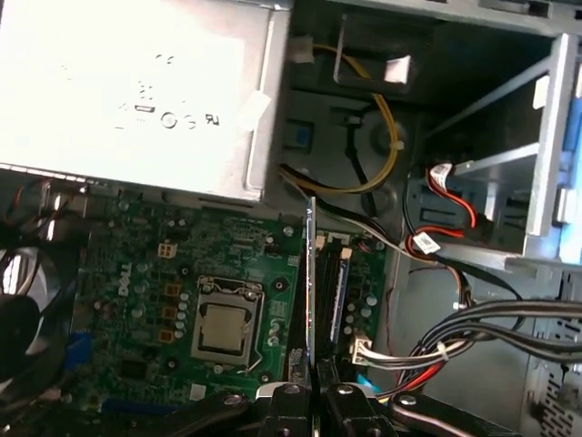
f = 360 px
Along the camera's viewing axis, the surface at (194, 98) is 143 millimeters out.
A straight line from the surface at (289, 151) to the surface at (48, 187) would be 177 millimeters long.
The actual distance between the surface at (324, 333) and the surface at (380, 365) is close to 46 millimeters.
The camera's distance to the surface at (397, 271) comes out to 293 millimeters.
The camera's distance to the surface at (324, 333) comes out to 271 millimeters.
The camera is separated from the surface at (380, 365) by 249 millimeters.
